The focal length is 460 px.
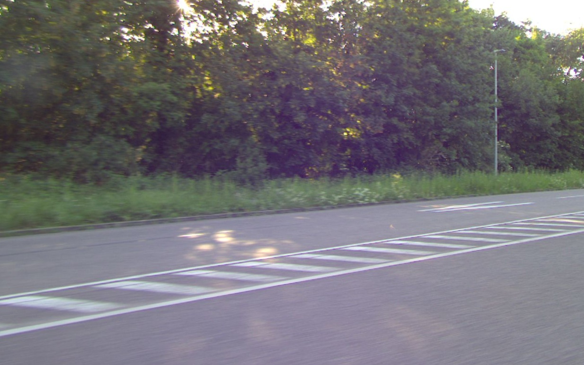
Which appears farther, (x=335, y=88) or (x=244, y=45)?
(x=244, y=45)

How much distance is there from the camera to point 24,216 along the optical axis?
11.3 meters

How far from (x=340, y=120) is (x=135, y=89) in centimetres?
946

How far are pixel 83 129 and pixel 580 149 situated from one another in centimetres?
3795

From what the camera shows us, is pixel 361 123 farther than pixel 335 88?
Yes

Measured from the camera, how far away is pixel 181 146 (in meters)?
21.5

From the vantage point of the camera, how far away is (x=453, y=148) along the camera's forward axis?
28.4 metres

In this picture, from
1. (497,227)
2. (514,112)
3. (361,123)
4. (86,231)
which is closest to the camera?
(497,227)

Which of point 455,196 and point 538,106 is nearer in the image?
point 455,196

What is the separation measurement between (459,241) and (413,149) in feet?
70.5

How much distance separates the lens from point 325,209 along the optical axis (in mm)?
14147

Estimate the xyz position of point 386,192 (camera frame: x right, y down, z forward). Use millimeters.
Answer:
(3675, 366, 17823)

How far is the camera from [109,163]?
1770cm

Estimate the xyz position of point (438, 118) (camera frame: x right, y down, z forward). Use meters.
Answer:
(8.93, -3.77, 27.59)

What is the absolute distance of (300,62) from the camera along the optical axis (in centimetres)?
2093

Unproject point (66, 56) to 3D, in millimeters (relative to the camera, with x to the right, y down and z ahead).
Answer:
(-8403, -4547, 17819)

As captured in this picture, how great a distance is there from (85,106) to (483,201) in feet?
52.0

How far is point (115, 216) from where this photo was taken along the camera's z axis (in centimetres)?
1233

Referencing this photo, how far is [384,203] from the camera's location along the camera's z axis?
613 inches

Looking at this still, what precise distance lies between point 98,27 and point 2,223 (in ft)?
29.8

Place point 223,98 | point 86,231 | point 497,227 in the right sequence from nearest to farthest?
point 497,227 → point 86,231 → point 223,98

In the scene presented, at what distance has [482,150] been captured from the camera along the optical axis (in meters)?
31.0

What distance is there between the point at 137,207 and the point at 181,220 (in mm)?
1409
